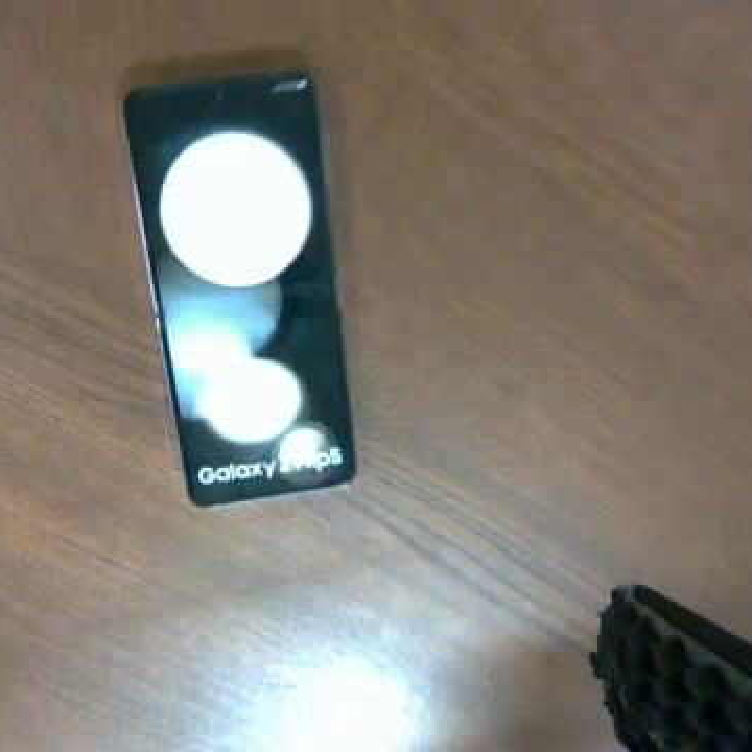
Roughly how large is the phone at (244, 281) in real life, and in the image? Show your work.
True span ≈ 16.4 cm
Endpoints: (216, 79), (275, 493)
Apparent span = sqrt((275 - 216)^2 + (493 - 79)^2) = 418 px
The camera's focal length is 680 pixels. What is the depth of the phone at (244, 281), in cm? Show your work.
Depth = focal length * true span / apparent span = 680 * 16.4 / 418 = 26.7 cm
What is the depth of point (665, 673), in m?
0.084
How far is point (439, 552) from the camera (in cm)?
31.4
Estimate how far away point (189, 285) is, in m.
0.265
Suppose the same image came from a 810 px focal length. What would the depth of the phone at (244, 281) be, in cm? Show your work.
Depth = focal length * true span / apparent span = 810 * 16.4 / 418 = 31.8 cm
